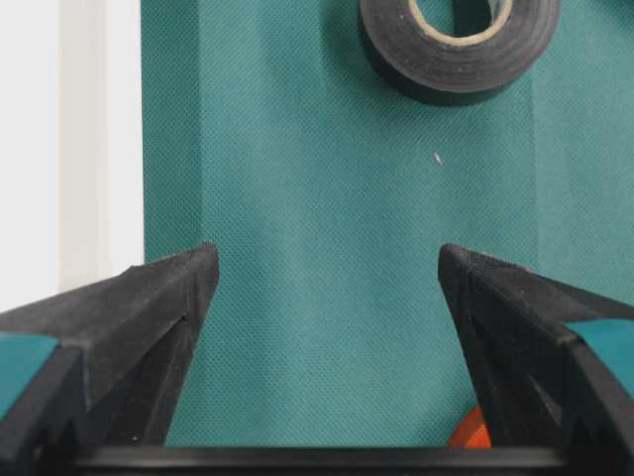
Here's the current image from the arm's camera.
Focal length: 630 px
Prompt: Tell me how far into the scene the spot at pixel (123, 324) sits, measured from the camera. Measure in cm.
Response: 10.8

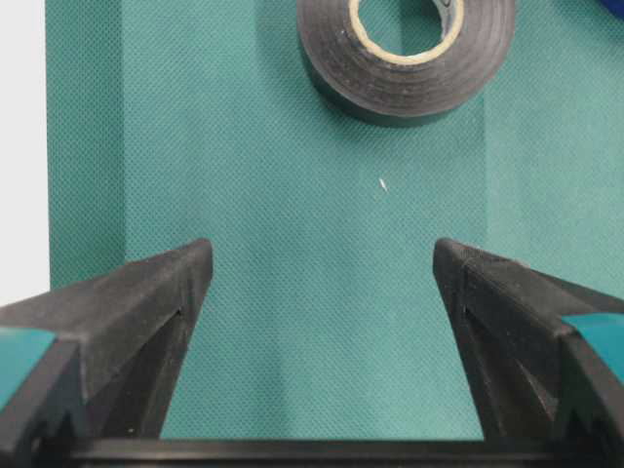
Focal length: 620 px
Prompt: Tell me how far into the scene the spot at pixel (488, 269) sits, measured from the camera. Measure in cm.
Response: 12.9

